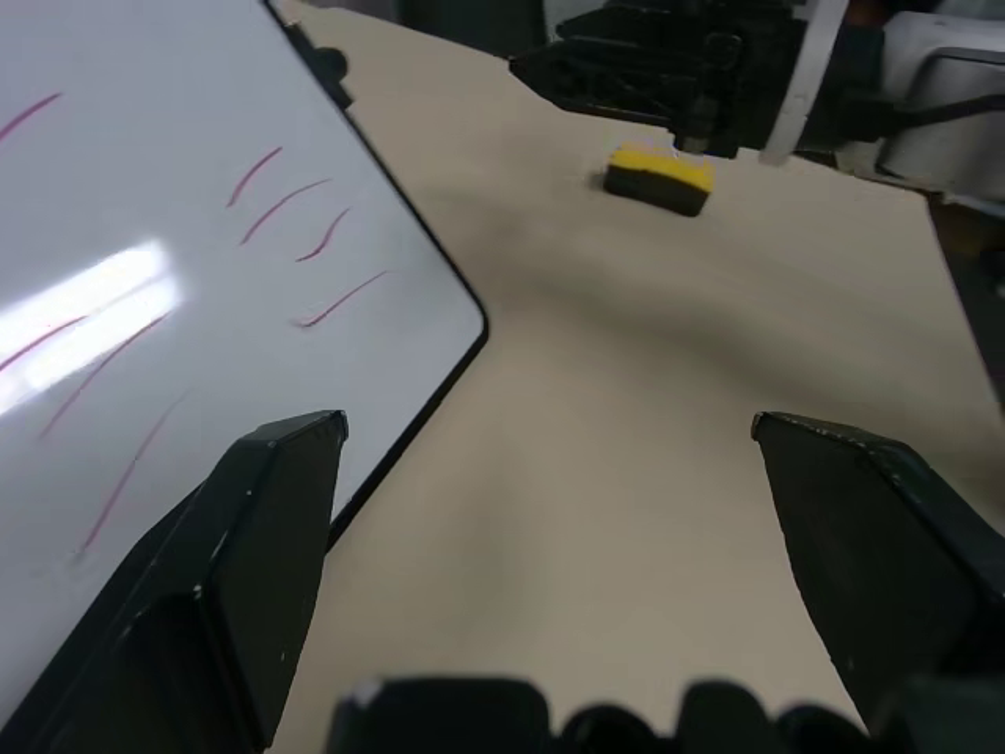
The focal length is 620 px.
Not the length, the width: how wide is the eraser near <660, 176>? 3.7 centimeters
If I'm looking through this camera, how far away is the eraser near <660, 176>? 42.7 centimeters
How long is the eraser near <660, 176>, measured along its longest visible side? 7.3 centimeters
